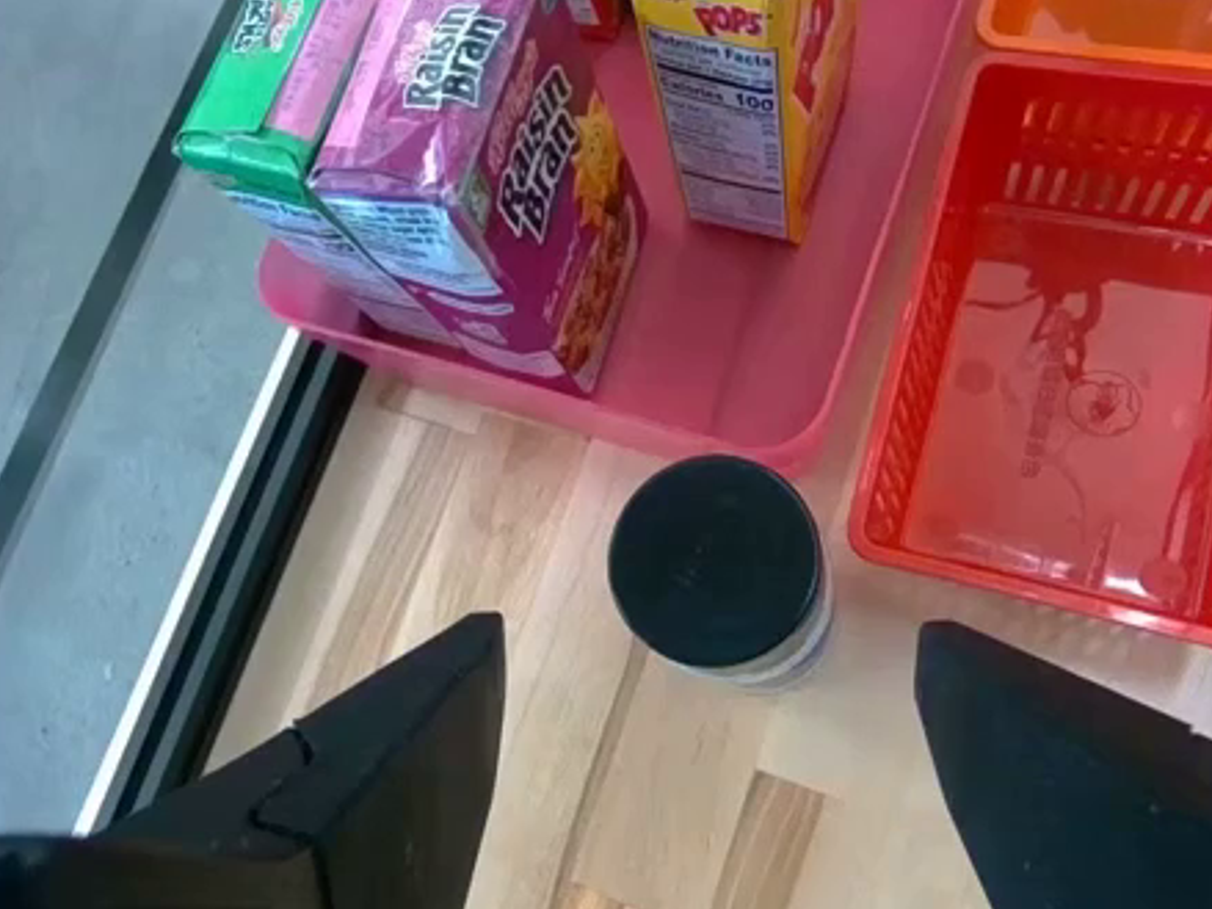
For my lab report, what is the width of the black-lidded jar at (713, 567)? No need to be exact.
Looks like 2 in.
